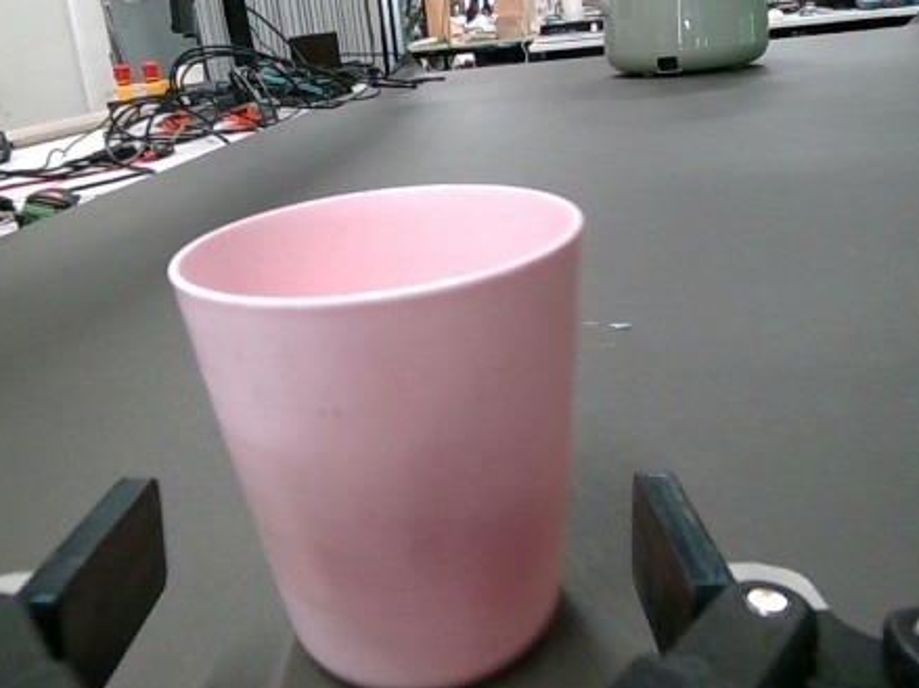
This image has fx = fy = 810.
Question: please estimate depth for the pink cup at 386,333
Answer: approximately 119 millimetres

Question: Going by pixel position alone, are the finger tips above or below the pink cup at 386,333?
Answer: below

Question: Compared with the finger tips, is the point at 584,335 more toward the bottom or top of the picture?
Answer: top

